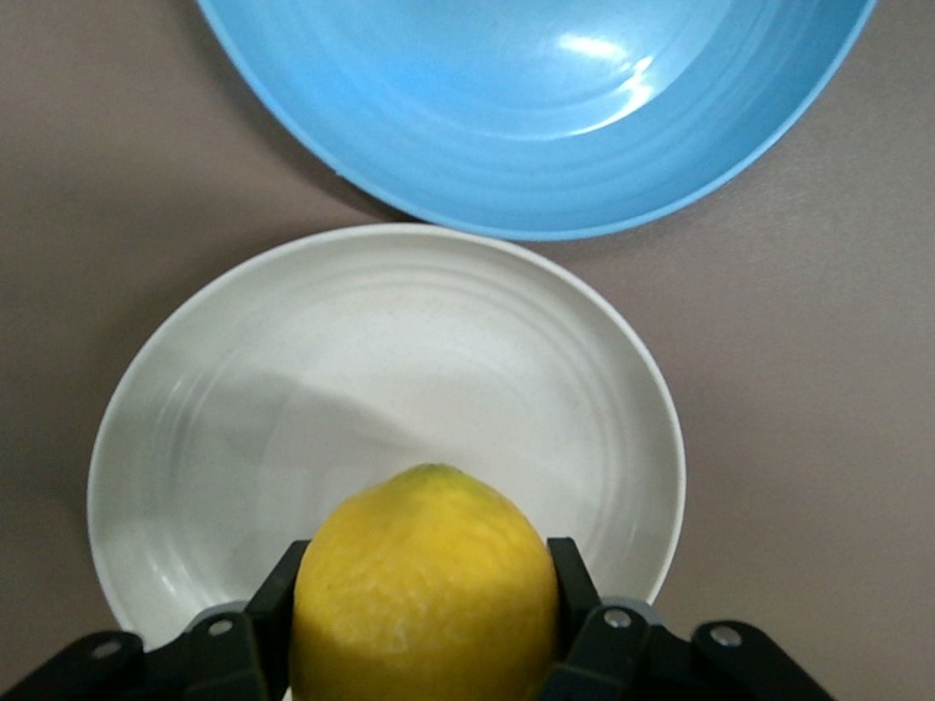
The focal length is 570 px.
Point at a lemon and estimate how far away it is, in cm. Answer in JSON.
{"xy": [427, 590], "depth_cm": 11.3}
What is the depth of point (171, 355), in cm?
18.3
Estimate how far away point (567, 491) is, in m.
0.227
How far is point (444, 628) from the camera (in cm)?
10.9
